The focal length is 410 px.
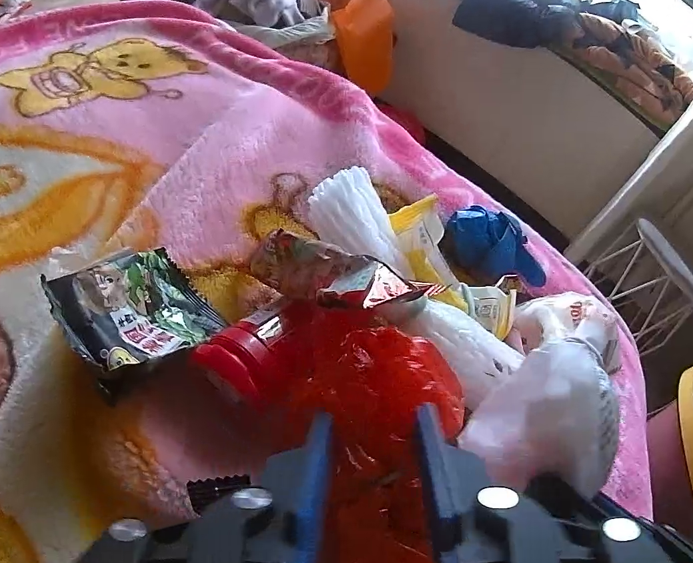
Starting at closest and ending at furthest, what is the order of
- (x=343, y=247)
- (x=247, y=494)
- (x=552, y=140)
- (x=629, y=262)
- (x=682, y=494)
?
(x=247, y=494)
(x=343, y=247)
(x=682, y=494)
(x=629, y=262)
(x=552, y=140)

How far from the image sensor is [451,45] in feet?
4.281

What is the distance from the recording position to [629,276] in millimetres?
1012

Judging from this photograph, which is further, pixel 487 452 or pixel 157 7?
pixel 157 7

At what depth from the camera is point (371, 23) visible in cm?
117.1

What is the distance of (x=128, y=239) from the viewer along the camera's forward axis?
0.536 ft

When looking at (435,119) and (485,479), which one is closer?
(485,479)

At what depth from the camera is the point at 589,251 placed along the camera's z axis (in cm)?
112.6

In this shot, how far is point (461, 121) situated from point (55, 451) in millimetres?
1581

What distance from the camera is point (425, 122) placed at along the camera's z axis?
1520 millimetres

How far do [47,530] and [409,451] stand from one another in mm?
123

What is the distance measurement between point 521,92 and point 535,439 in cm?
145.3

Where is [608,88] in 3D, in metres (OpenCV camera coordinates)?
(0.849, -0.673, 1.054)

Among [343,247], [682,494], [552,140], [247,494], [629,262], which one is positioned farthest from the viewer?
[552,140]

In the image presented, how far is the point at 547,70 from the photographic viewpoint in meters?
1.155

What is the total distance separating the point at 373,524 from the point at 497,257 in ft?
0.742

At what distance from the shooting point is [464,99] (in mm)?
1388

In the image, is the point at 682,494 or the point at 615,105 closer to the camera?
the point at 682,494

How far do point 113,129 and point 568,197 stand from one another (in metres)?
1.461

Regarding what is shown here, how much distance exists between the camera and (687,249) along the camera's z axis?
3.308 feet

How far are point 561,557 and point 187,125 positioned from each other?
32.5 cm

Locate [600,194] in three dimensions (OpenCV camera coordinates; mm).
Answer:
(890, -333, 1236)

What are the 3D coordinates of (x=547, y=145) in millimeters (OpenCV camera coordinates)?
(706, -505, 1287)
